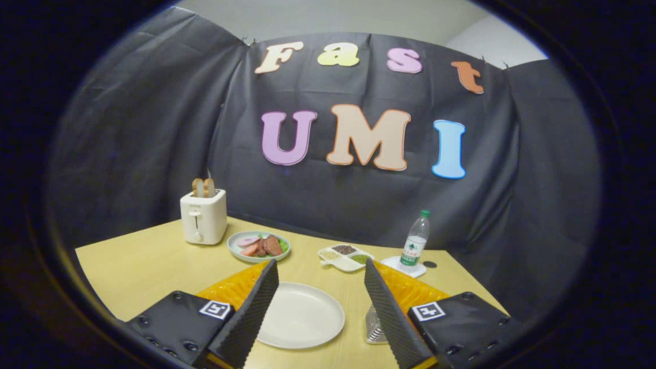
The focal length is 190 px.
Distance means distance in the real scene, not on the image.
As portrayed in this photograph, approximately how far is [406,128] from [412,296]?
82.8 centimetres

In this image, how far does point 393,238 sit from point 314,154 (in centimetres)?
56.9

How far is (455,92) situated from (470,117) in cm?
17.0

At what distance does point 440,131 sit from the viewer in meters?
0.727

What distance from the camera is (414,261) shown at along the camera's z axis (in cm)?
49.0

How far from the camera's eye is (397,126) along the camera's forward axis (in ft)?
2.518

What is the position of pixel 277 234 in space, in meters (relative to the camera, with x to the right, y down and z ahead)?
(-0.204, 0.229, 0.724)

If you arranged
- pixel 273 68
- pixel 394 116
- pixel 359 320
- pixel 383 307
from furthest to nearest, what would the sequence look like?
pixel 273 68 > pixel 394 116 > pixel 359 320 > pixel 383 307

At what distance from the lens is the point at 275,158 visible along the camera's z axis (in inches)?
34.47

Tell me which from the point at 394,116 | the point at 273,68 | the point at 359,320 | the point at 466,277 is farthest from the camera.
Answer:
the point at 273,68

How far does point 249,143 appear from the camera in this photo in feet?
2.946

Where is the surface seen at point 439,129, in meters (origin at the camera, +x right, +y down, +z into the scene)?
(0.512, -0.296, 0.728)

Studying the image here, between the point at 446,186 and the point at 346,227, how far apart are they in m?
0.511

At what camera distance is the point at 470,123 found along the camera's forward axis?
687 millimetres

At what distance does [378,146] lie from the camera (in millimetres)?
796

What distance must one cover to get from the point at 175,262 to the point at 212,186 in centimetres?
33.5

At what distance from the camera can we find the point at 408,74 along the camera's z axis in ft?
2.414

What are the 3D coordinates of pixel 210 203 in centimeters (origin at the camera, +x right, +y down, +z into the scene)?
(-36.2, 6.3, 49.9)

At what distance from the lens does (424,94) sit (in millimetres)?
730

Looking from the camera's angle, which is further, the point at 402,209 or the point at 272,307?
the point at 402,209

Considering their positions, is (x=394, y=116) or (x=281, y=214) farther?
(x=281, y=214)

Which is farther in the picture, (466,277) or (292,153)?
(292,153)

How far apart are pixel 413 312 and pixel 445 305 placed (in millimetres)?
17
